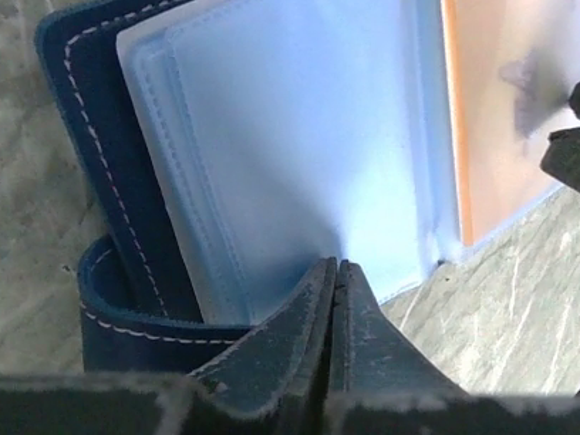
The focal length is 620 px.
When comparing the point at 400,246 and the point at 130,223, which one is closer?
the point at 130,223

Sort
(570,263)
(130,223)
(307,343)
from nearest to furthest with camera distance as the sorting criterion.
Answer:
(307,343), (130,223), (570,263)

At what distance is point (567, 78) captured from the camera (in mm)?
173

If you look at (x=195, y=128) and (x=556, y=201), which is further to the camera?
(x=556, y=201)

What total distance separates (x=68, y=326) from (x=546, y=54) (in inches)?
5.37

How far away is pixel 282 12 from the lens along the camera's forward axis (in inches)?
4.41

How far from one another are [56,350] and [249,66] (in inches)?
2.58

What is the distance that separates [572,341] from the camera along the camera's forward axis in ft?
0.963

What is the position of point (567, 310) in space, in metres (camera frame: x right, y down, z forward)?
(0.130, 0.044, 0.274)

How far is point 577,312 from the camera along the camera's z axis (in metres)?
0.284

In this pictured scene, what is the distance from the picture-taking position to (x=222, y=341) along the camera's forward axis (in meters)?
0.108

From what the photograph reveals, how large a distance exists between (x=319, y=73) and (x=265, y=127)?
1.6 centimetres

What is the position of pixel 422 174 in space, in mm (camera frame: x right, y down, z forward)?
(34, -11, 155)

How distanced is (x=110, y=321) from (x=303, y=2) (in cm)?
6.7

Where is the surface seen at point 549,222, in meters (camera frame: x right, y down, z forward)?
(0.102, 0.002, 0.231)

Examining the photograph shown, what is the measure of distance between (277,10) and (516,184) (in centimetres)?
10.0

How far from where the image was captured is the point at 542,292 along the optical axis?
249 millimetres

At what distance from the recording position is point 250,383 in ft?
0.255

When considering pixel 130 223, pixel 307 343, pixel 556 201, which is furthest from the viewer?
pixel 556 201

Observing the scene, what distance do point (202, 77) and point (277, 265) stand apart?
0.046 metres

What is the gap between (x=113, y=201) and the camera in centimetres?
11.1

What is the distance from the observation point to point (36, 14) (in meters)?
0.099

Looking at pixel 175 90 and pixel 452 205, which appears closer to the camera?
pixel 175 90
